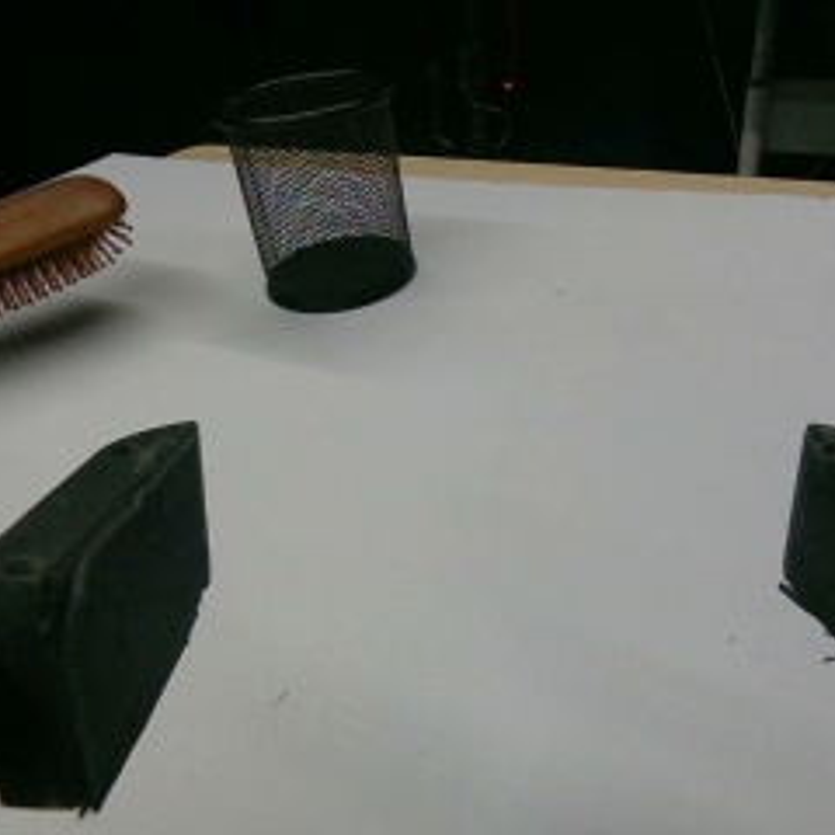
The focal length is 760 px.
At what distance from the camera does the wooden brush appear?
(A) 17.5 cm
(B) 8.6 cm
(C) 35.5 cm
(D) 72.1 cm
C
At what distance from the camera does the cup appear?
(A) 33.1 cm
(B) 21.4 cm
(C) 13.9 cm
(D) 9.0 cm
A
Estimate the actual length of the cup.
(A) 73.0 cm
(B) 39.9 cm
(C) 11.9 cm
(D) 21.8 cm
C
Does the cup measure wider than 4 cm across?
(A) Yes
(B) No
A
